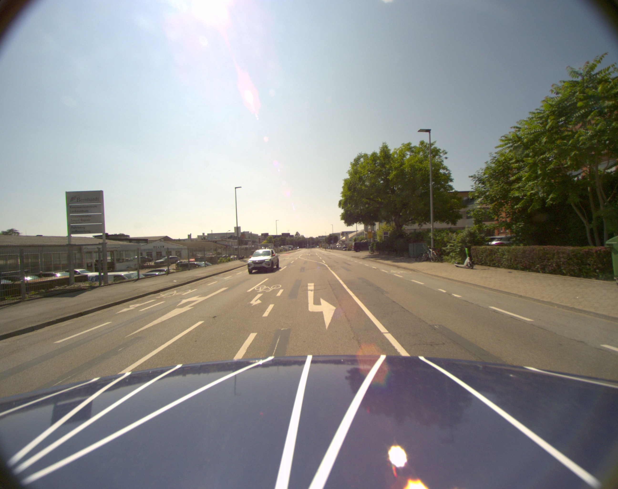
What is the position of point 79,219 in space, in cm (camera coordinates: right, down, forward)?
(-1089, -131, 1024)

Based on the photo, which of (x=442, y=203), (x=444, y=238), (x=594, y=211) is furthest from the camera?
(x=442, y=203)

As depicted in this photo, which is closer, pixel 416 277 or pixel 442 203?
pixel 416 277

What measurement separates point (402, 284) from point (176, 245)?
229ft

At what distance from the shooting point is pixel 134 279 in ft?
37.2

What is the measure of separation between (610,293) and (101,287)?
708 inches

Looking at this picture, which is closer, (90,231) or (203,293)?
(203,293)

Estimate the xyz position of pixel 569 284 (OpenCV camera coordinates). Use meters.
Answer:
(8.57, 1.22, 7.16)

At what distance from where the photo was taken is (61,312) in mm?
6338

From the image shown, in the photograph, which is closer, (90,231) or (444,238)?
(90,231)

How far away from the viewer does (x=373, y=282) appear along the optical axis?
31.0 feet

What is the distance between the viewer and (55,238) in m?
33.6

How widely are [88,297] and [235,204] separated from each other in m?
20.5

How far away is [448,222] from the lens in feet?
66.1

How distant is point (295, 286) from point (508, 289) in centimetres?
747

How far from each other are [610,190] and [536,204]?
1.99 m

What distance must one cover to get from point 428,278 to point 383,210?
1268 cm

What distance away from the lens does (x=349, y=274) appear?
1218 centimetres

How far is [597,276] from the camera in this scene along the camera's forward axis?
6.74 metres

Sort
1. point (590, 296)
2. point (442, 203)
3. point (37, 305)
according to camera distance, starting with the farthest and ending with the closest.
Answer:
point (442, 203) > point (37, 305) > point (590, 296)

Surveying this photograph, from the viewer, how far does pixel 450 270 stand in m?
11.9

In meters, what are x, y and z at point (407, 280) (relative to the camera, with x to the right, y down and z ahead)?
(4.44, 1.53, 9.89)

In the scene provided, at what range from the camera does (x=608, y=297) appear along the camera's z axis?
224 inches
